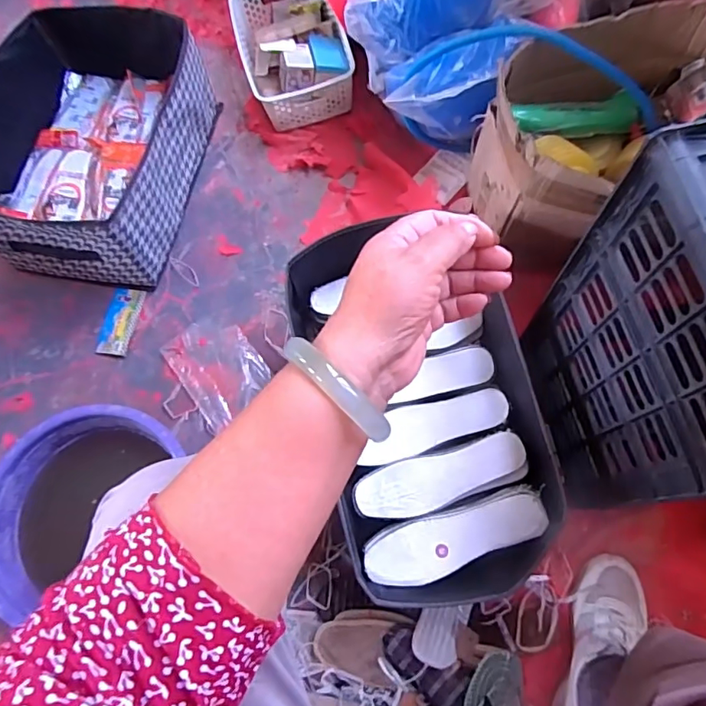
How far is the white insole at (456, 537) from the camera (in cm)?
63.1
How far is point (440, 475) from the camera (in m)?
0.65
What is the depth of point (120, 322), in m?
0.88
